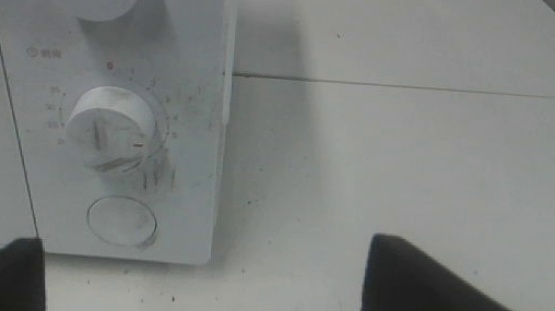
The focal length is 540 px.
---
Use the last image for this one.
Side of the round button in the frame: left.
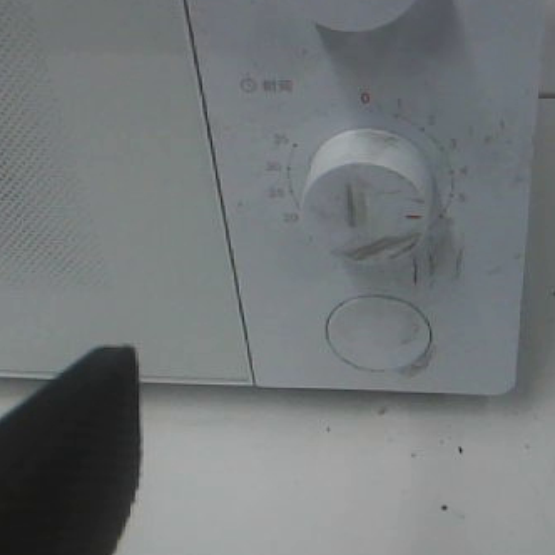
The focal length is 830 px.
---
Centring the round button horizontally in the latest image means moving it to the left.
